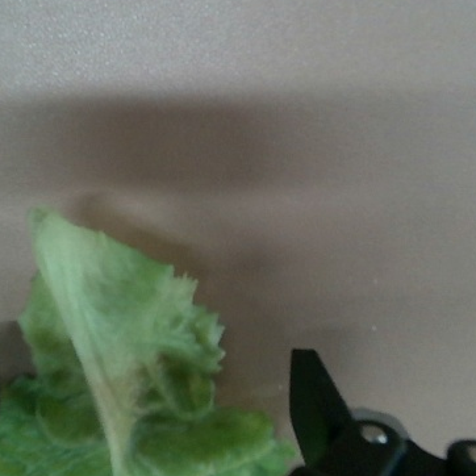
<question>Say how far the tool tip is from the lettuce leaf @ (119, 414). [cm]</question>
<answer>2.1 cm, roughly.</answer>
